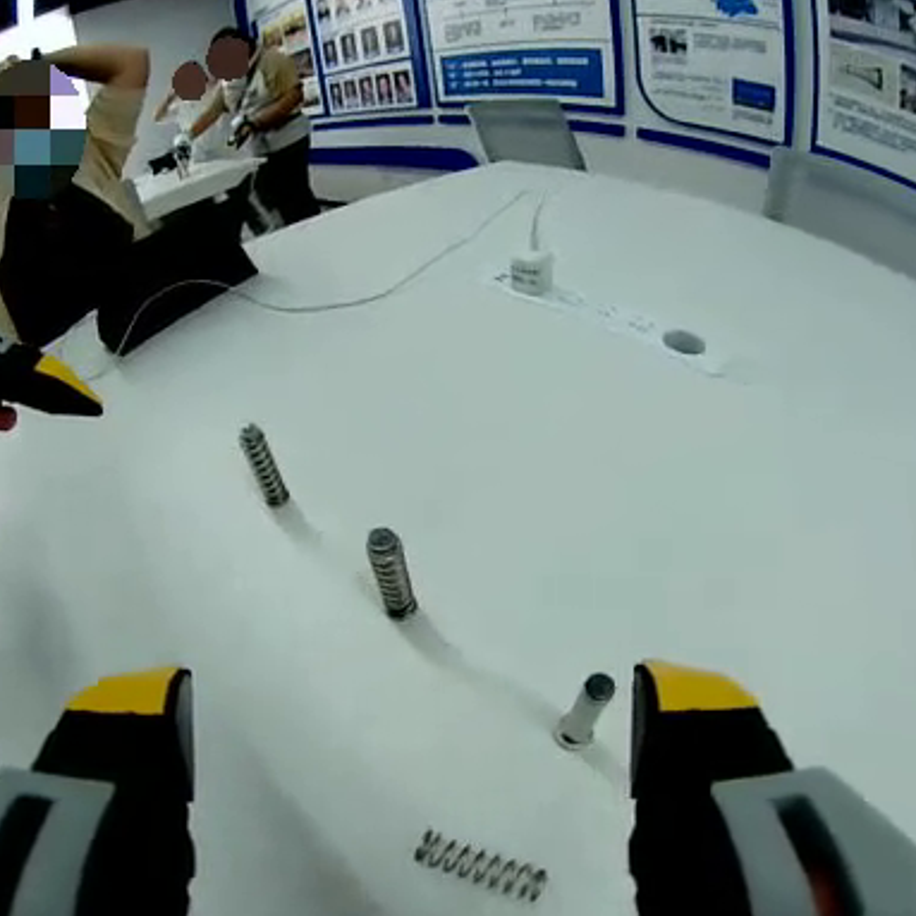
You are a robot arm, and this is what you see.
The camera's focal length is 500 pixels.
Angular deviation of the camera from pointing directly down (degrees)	47°
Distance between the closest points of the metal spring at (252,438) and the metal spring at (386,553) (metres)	0.103 m
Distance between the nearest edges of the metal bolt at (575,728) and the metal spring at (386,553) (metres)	0.088 m
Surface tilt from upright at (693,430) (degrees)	90°
